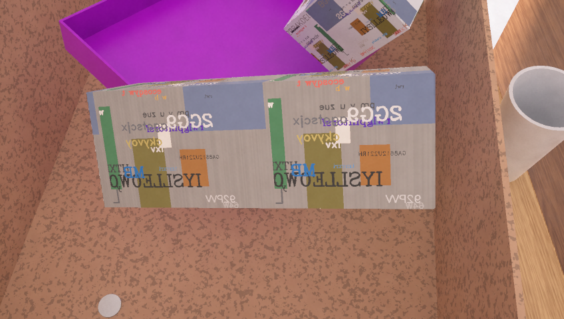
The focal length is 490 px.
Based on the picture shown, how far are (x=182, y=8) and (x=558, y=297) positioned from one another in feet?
1.483

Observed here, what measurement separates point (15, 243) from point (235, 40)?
28.6 cm

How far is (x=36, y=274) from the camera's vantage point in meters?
0.456

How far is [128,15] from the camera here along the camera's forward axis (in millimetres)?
478

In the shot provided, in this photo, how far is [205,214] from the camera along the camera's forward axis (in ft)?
1.579

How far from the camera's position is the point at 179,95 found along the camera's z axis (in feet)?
0.970

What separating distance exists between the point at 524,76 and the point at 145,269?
1.251ft

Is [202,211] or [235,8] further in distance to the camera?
[235,8]

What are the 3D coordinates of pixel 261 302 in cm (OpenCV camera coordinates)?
(-1.9, 12.8, 43.9)

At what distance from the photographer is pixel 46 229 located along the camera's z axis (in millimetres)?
478

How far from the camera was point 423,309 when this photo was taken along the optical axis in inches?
17.05

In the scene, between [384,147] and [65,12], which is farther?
[65,12]

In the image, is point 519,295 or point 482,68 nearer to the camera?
point 519,295

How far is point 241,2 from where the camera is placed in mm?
523

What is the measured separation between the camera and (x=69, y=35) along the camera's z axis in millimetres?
421

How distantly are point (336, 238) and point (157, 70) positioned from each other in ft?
0.758

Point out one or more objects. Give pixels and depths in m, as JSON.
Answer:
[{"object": "coin", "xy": [110, 306], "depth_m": 0.439}, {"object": "box", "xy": [270, 141], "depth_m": 0.290}, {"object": "cup", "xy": [540, 106], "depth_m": 0.452}]

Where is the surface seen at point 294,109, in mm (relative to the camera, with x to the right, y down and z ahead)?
(7, -29, 282)
